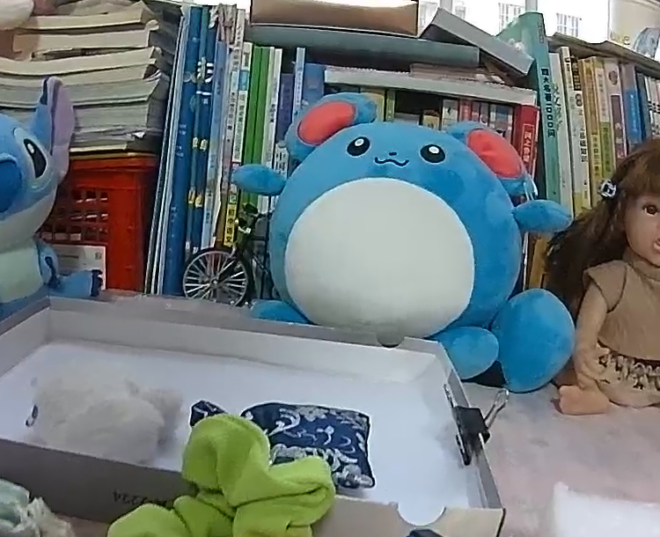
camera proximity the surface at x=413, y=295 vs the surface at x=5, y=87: The surface at x=413, y=295
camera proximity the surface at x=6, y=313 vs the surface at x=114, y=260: The surface at x=6, y=313
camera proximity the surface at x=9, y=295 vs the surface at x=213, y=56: The surface at x=9, y=295
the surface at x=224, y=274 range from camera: 24.3 inches
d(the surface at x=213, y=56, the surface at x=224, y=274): 8.1 inches
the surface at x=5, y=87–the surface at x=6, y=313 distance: 9.4 inches
